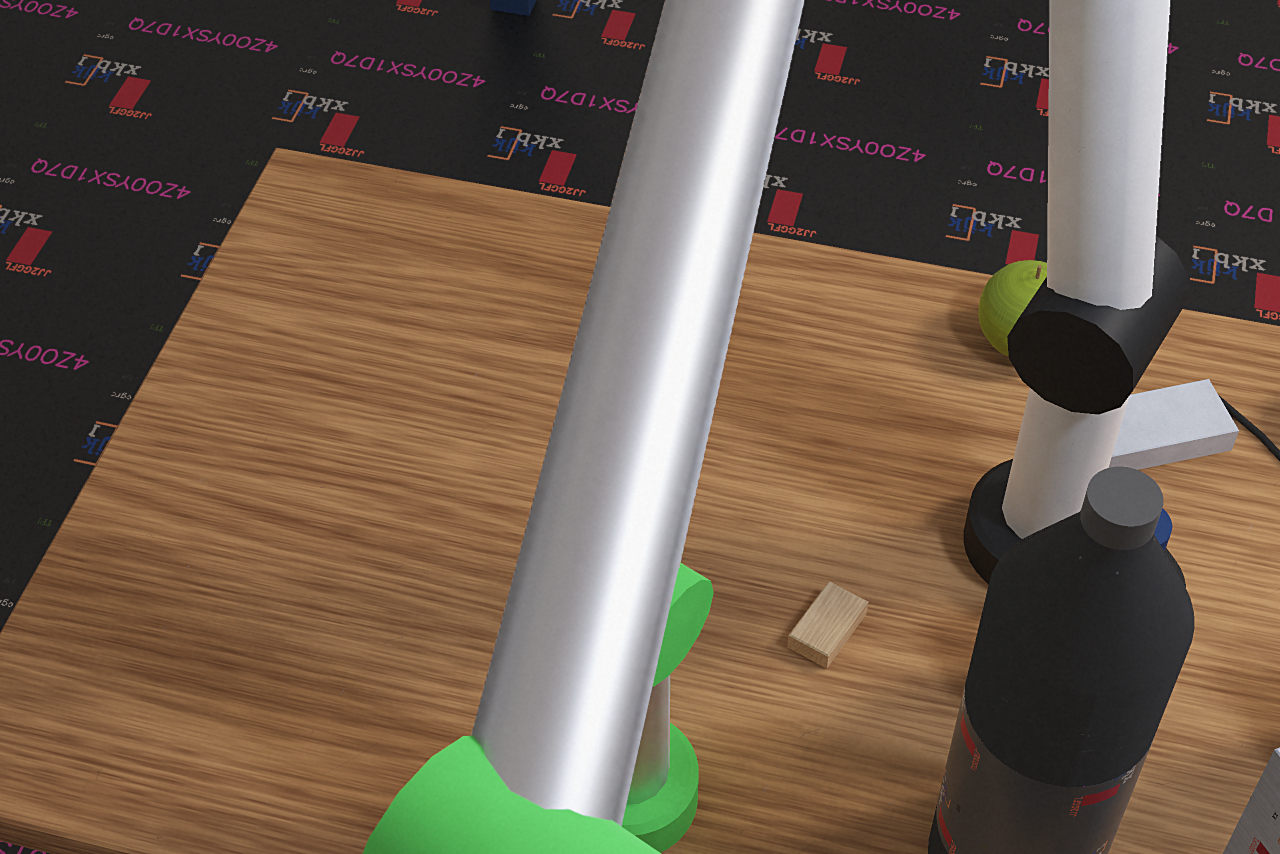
(1) Report the point-to-point distance between the bottle at (1066,680) and the box at (1173,426). Roughly is fine.
Solution: 41 centimeters
(2) Not the pixel distance, the real one: how far is pixel (265,737) from pixel (65,393)? Roughly is fine.
Solution: 133 centimeters
(3) Figure out whether the bottle at (1066,680) or the block at (827,624) is nearer the camera.
Solution: the bottle
(4) Depth of pixel (265,737) from the viewer? Roughly is fine.
Solution: 104 centimeters
(5) Compute the depth of the box at (1173,426) in camera coordinates. Roughly is fine.
Solution: 115 centimeters
(6) Pixel (65,393) is how far from the camera? Roughly is fine.
Solution: 226 centimeters
